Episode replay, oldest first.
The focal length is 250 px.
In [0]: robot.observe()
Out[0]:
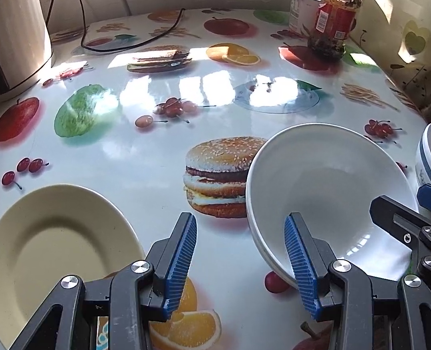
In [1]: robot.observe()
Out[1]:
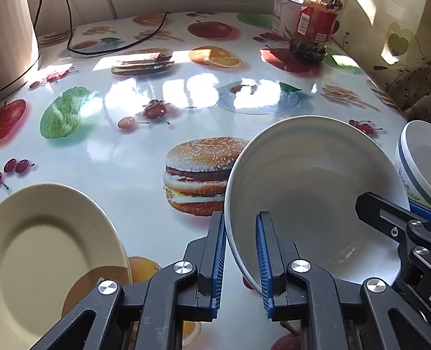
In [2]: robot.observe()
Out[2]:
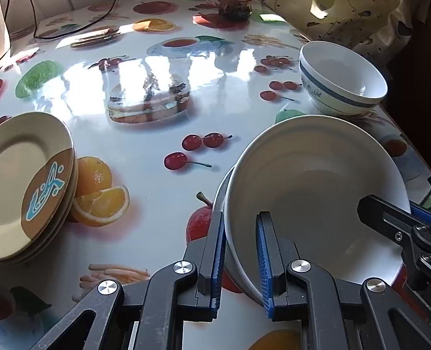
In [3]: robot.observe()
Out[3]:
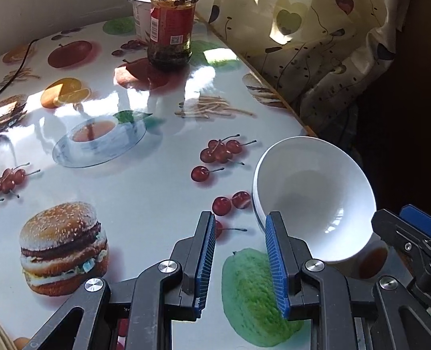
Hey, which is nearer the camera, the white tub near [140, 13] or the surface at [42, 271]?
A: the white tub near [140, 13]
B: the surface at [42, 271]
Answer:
B
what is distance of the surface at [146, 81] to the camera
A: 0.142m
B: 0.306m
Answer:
B
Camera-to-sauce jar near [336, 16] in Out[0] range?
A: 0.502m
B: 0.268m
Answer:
B
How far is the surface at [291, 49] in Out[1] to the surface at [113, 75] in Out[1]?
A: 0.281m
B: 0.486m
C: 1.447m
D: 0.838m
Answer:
A
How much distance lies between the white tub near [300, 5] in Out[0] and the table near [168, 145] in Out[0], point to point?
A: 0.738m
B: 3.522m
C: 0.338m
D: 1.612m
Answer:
C
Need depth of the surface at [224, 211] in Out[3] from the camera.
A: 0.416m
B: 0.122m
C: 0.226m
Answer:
C
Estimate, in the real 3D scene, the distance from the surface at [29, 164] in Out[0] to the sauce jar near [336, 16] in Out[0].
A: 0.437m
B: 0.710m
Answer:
A
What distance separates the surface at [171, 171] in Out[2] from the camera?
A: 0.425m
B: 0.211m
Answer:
B
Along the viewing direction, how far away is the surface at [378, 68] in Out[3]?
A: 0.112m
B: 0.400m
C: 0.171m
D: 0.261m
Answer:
B
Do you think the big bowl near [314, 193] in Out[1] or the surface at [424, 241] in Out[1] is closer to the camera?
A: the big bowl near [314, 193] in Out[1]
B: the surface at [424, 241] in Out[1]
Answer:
B
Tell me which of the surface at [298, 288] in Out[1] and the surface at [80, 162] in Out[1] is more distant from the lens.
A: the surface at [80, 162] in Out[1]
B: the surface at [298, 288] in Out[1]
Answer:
A
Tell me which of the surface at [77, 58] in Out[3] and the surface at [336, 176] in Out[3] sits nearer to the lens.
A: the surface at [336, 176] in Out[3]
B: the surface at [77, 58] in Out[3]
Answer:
A
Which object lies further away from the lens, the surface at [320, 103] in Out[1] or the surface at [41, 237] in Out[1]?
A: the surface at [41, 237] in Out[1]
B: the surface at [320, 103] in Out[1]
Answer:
B
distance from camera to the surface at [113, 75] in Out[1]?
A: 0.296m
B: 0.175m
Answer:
A
